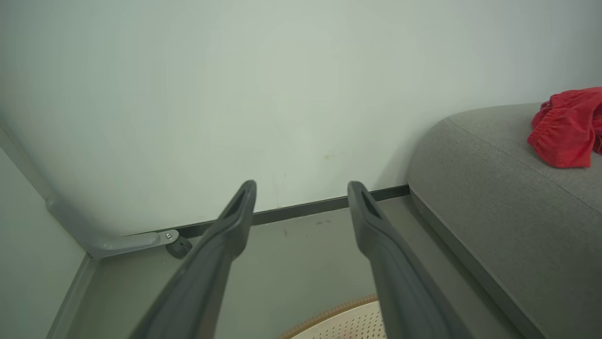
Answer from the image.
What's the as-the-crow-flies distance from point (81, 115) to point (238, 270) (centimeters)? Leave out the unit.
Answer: 46.6
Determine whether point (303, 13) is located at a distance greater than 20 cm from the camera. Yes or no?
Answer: Yes.
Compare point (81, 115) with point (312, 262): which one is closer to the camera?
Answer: point (81, 115)
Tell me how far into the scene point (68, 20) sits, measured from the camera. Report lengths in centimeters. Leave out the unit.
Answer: 32.9
